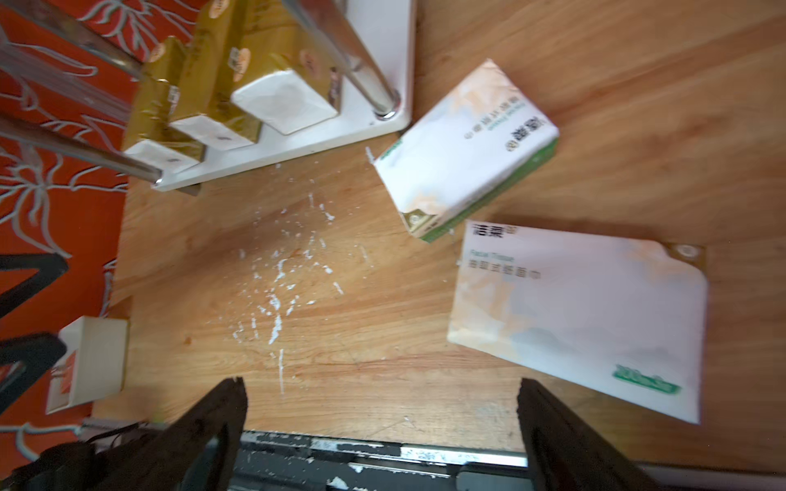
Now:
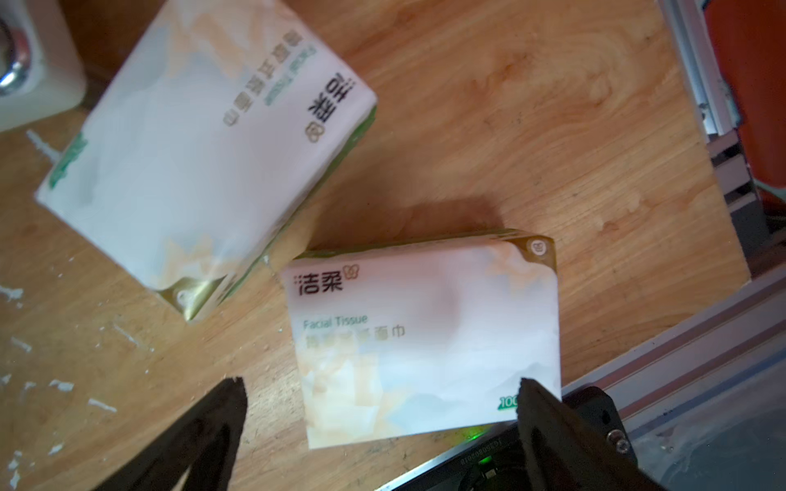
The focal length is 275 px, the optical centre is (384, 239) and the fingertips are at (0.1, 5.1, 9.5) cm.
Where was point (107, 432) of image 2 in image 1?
[333, 304]
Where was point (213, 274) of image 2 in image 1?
[431, 211]
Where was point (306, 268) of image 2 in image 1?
[482, 222]
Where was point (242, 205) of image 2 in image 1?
[458, 178]
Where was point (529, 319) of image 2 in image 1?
[665, 307]
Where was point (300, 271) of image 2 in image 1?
[478, 222]
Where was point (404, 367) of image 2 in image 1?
[533, 302]
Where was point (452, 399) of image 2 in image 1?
[568, 344]
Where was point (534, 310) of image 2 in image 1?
[672, 301]
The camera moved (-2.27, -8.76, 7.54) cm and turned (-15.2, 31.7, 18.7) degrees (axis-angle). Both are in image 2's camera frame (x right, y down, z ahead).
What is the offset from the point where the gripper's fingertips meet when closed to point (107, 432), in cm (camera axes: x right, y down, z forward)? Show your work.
In image 1: (333, 304)
Lens distortion: small
With the camera's turn undone = (333, 304) rotated by (15.2, -31.7, -18.7) degrees = (165, 282)
Disparity in y = 282 - 432 = -150 px
Pixels from centre = 282 - 239 = 43 px
Depth = (focal length × move down - pixels from centre × move ahead) / disparity = (275 × (-8.76) - 43 × 7.54) / (-150) = (-2409 - 324.22) / (-150) = -2733.22 / (-150) = 18.2 cm
Right of the camera ≈ -18.4 cm
Down from the camera ≈ 12.0 cm
Offset = (right, down, depth) - fingertips = (-18.4, 12.0, 18.2) - (0.1, 5.1, 9.5) = (-18.5, 6.9, 8.7) cm
Is that point where the fingertips would close? no
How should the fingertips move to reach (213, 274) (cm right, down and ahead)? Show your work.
In image 1: (431, 211)
Lens distortion: small
With the camera's turn undone = (431, 211) rotated by (15.2, -31.7, -18.7) degrees = (245, 139)
Disparity in y = 139 - 274 = -135 px
Pixels from centre = 139 - 239 = -100 px
Depth = (focal length × move down - pixels from centre × move ahead) / disparity = (275 × (-8.76) - (-100) × 7.54) / (-135) = (-2409 - (-754)) / (-135) = -1655 / (-135) = 12.3 cm
Right of the camera = (x - centre x) × depth / focal length = (213 - 384) × 12.3 / 275 = -7.6 cm
Down from the camera = (y - centre y) × depth / focal length = (274 - 239) × 12.3 / 275 = 1.6 cm
Offset = (right, down, depth) - fingertips = (-7.6, 1.6, 12.3) - (0.1, 5.1, 9.5) = (-7.7, -3.5, 2.8) cm
Is that point where the fingertips would close? no
